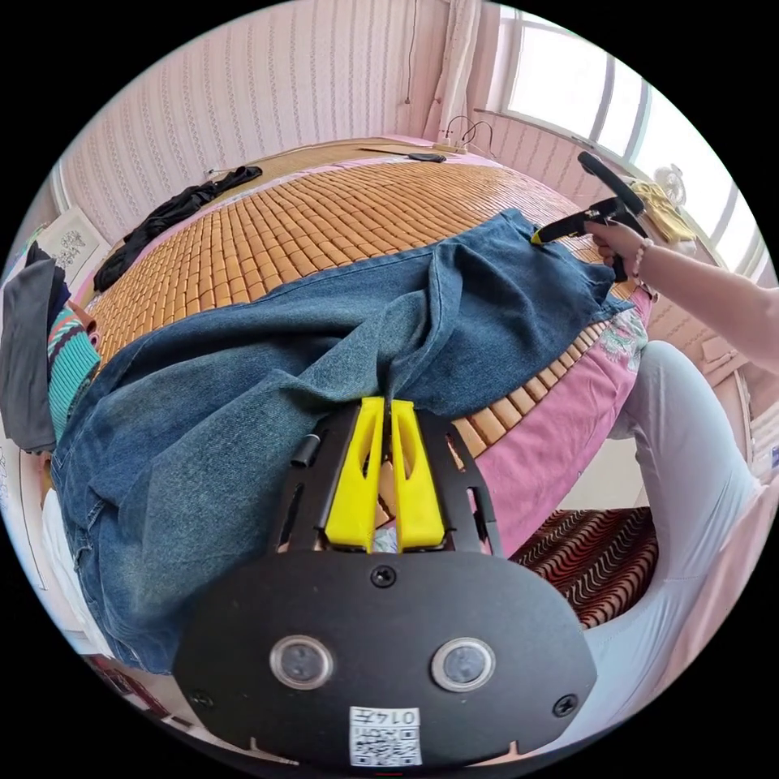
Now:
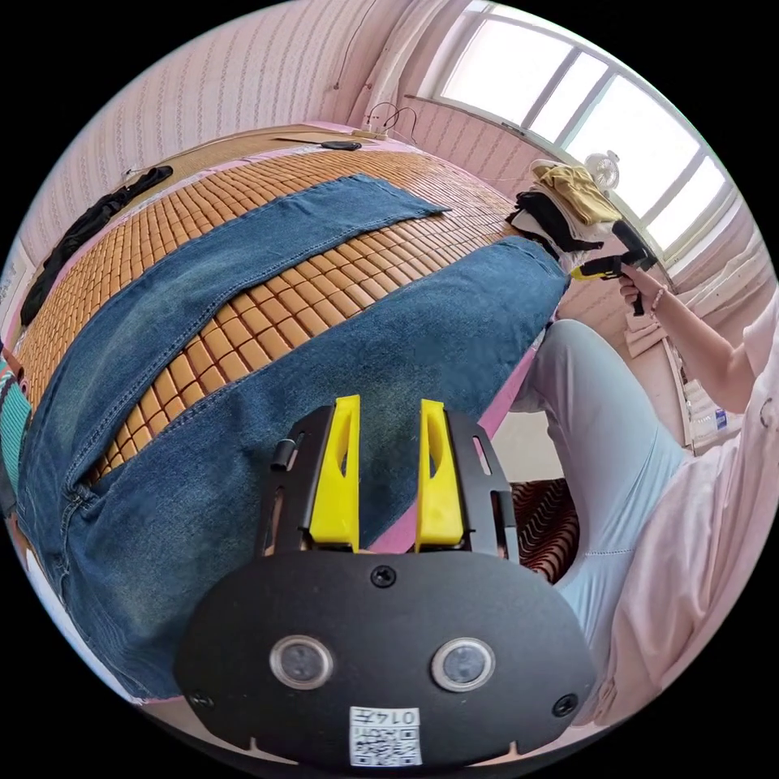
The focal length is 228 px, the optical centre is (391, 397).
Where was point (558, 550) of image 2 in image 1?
[634, 577]
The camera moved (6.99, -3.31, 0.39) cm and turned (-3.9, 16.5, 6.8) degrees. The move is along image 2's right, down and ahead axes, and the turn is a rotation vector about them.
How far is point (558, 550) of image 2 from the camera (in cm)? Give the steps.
Same point in image 1: (634, 577)
Lens distortion: too large to triangulate
Depth by eye ≈ 27.3 cm
